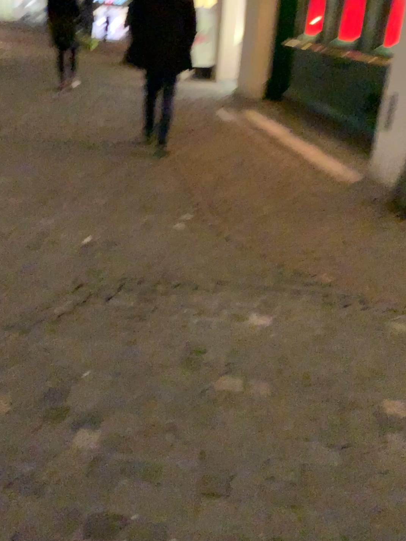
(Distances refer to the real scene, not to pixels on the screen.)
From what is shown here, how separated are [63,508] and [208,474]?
0.42 meters

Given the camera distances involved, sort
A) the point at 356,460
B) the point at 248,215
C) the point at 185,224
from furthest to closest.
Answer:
the point at 248,215 → the point at 185,224 → the point at 356,460

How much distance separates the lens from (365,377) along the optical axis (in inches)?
90.6

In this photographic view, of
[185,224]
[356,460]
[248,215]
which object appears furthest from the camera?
[248,215]

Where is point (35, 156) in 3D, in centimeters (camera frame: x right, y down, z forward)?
(-129, -88, 462)

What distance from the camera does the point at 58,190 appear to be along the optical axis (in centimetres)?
395

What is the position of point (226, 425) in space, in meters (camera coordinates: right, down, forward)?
(0.07, 0.50, 1.95)

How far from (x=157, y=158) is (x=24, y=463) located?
3558 mm

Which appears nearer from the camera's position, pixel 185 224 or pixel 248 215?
pixel 185 224

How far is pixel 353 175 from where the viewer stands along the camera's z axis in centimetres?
495

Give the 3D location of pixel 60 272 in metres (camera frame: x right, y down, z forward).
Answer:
(-0.67, 0.01, 2.84)

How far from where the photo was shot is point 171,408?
2.00 meters

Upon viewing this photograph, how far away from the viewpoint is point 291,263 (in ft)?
10.6

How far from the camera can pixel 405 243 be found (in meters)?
3.69

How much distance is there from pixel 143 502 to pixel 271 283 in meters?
1.56

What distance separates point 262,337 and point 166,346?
0.42m

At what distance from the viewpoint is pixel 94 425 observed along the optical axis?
6.18ft

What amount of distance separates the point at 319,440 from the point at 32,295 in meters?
1.37

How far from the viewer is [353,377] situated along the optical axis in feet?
7.52

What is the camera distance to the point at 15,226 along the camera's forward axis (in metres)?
3.29

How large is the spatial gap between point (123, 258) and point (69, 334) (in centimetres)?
80
